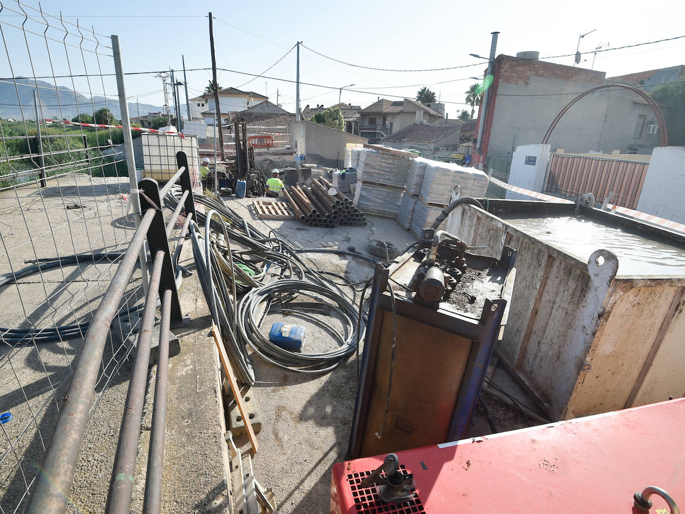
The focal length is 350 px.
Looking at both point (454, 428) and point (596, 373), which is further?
point (596, 373)

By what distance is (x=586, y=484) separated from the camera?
4.89 feet

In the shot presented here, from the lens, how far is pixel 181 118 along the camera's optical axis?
40.4 meters

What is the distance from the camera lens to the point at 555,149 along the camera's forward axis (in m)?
21.1

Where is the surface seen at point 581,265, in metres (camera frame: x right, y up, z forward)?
(2.04, -0.07, 2.99)

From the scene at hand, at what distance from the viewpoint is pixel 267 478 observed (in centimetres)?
273

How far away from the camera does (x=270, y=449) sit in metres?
2.97

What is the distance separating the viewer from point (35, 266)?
378 centimetres

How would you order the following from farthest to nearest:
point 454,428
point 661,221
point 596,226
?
point 661,221, point 596,226, point 454,428

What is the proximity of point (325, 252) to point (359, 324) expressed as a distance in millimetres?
4890

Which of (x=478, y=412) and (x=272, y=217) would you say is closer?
(x=478, y=412)

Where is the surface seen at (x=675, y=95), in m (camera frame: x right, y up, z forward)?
(25.26, 12.27, 26.69)

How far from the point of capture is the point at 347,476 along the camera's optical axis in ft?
5.11

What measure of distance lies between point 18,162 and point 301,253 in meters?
6.12

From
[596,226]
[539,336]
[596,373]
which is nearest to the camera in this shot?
[596,373]

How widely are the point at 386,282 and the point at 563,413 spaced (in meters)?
2.23

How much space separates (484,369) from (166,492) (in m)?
1.87

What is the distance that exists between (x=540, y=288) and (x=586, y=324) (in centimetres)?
67

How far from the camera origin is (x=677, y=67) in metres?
32.7

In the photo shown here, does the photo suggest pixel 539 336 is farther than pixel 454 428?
Yes

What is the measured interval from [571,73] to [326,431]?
996 inches

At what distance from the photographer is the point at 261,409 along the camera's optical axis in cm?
338

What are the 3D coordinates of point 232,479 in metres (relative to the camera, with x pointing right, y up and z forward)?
(-0.68, -1.39, 2.19)
